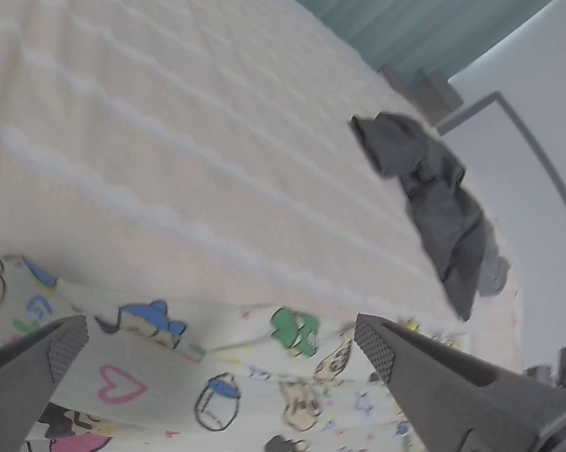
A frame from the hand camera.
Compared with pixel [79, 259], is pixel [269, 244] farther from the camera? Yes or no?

yes

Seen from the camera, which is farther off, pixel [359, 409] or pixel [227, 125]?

pixel [227, 125]

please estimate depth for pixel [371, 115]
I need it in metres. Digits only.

0.711

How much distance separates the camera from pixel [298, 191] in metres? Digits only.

0.322

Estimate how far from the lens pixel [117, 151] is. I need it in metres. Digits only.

0.176

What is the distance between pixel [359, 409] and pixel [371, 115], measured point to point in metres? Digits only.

0.673

